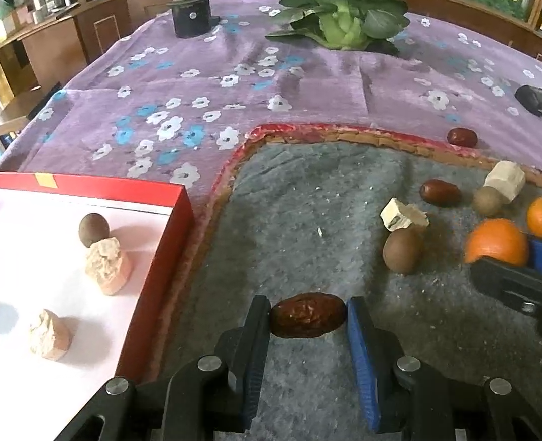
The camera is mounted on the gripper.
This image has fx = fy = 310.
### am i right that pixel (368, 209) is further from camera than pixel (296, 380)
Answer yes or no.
Yes

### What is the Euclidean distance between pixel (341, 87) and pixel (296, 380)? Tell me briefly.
They're about 26 centimeters apart.

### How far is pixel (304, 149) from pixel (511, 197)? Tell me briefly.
Close to 15 centimeters.

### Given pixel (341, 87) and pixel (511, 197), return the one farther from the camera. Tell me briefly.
That's pixel (341, 87).

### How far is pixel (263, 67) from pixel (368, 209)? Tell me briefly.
Looks like 22 centimeters.

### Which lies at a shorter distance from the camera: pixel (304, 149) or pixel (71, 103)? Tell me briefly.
Pixel (304, 149), I think.

